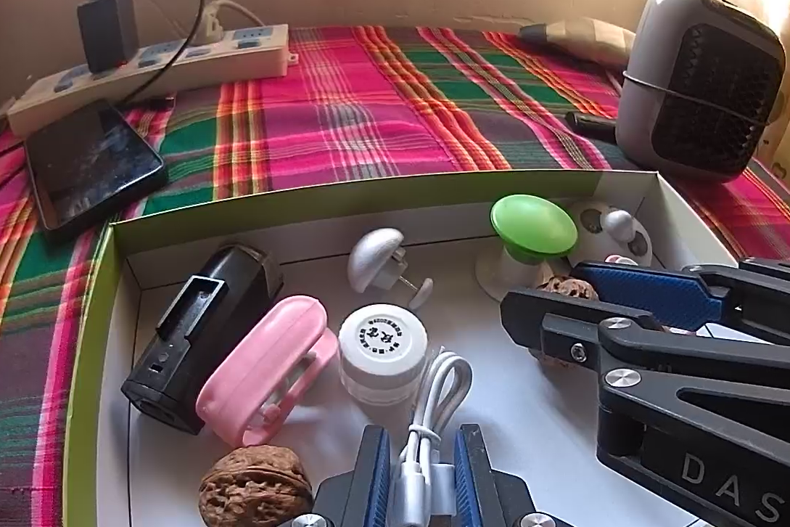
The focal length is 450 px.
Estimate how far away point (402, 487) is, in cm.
11.0
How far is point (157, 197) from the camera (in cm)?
19.1
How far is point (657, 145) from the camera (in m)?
0.24
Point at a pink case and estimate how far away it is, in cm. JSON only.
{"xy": [294, 331], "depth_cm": 12.3}
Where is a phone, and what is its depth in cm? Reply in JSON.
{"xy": [88, 164], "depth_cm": 19.3}
